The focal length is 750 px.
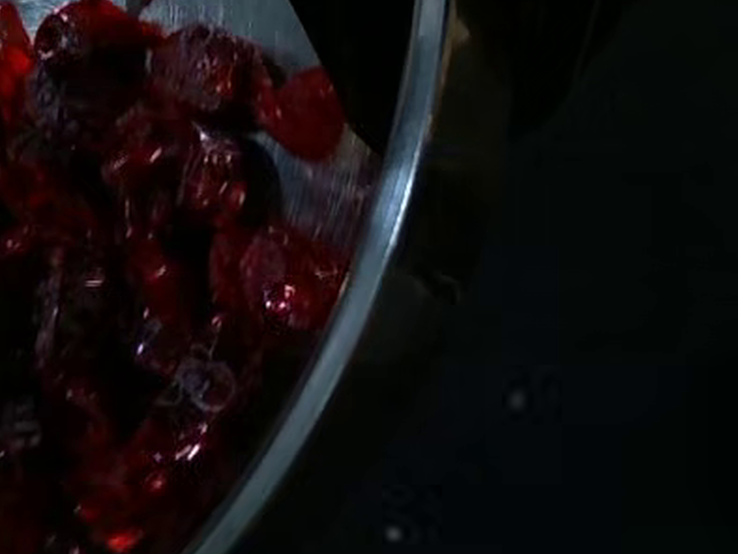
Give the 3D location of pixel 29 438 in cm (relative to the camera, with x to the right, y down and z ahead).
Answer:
(-6.0, 2.9, 13.5)

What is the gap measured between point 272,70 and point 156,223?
0.112 ft

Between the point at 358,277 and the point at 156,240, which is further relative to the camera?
the point at 156,240

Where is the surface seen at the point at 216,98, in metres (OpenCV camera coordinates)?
(-0.027, -0.032, 0.130)

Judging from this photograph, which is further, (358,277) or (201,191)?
(201,191)

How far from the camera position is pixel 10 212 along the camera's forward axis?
5.65 inches

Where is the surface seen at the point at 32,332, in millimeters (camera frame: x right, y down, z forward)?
(-63, 10, 140)

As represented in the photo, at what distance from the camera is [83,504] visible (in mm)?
129

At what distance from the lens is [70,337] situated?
0.133 m

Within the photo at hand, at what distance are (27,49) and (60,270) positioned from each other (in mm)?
53

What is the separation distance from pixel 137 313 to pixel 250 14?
0.190ft

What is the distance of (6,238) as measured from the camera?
0.141m

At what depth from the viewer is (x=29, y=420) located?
13.5 centimetres

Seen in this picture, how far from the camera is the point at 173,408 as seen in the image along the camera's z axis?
123mm

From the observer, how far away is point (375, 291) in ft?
0.215

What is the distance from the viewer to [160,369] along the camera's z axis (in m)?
0.129

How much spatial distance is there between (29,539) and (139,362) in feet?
0.121

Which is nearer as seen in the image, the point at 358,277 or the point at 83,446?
the point at 358,277

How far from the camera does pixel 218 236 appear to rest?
12.7 cm

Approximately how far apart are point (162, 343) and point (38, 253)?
0.031m

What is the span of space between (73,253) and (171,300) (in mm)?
22
